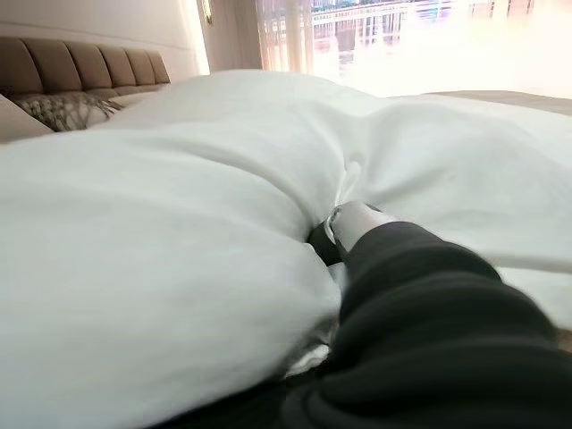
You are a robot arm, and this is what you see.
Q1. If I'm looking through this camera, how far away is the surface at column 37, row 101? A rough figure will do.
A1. approximately 0.9 metres

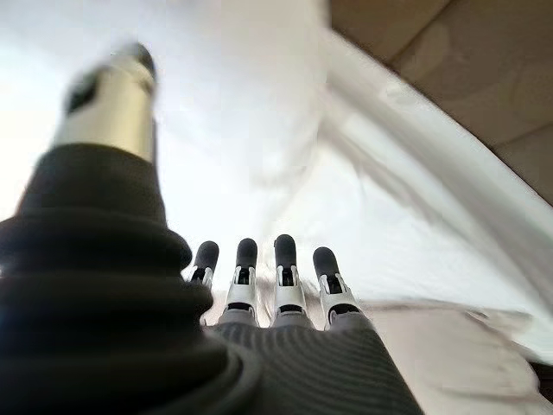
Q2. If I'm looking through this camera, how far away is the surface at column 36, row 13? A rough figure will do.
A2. approximately 0.3 metres

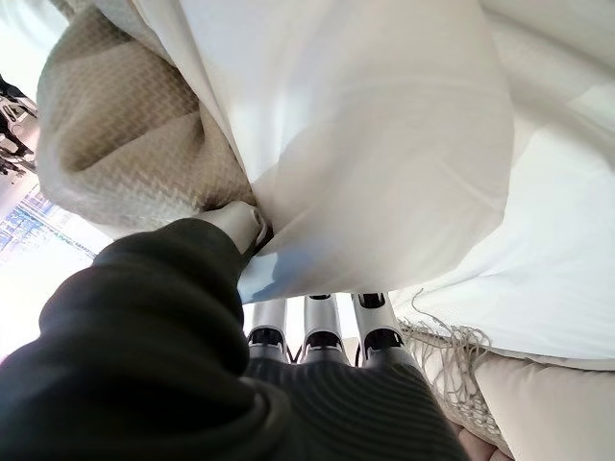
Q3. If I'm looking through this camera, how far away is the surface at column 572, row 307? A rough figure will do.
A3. approximately 0.4 metres

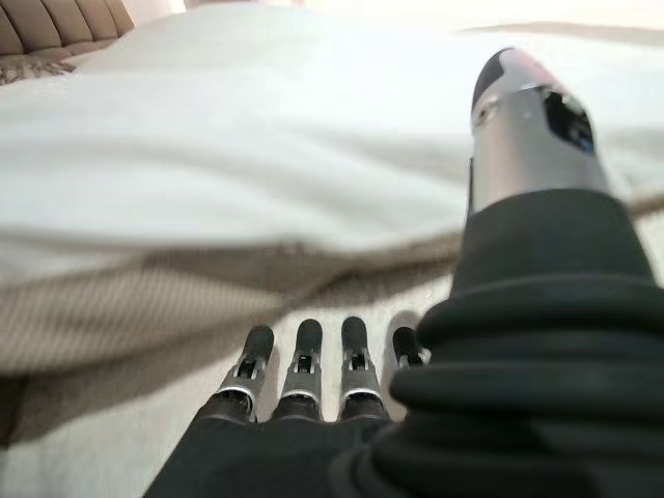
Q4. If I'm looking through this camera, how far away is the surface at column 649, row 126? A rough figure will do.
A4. approximately 0.2 metres

